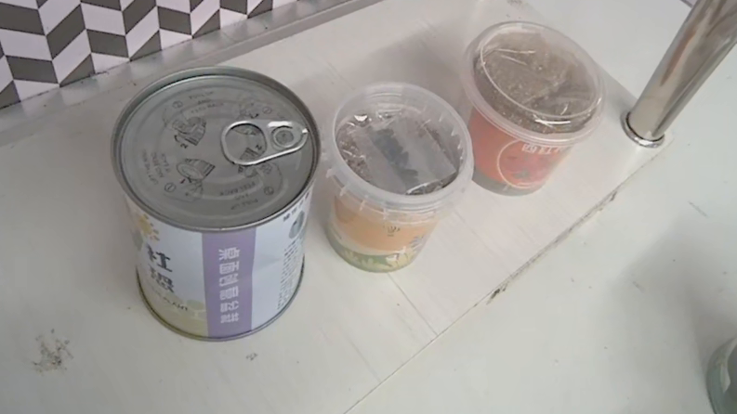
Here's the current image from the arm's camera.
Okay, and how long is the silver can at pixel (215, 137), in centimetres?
10.6 centimeters.

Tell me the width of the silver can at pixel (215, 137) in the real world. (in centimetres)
6.4 centimeters.

